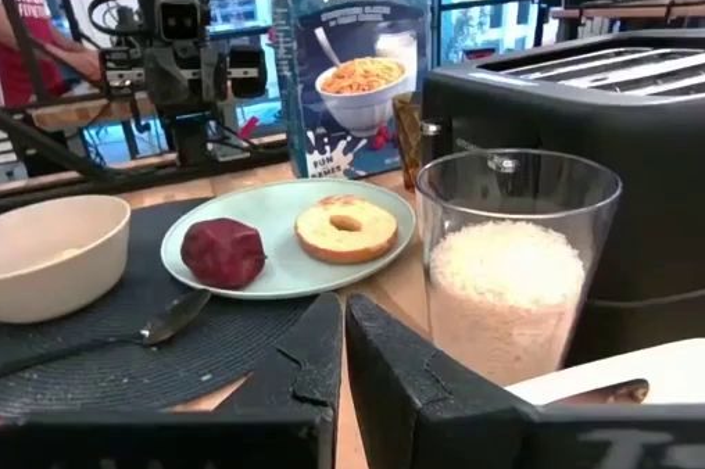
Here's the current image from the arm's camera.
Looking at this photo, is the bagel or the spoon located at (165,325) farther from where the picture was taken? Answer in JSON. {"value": "bagel"}
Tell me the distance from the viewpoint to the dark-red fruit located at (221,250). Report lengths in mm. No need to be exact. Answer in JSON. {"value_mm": 377}
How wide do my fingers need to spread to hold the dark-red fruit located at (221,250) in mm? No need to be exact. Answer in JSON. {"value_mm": 71}
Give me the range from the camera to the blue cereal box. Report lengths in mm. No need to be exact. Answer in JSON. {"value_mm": 556}
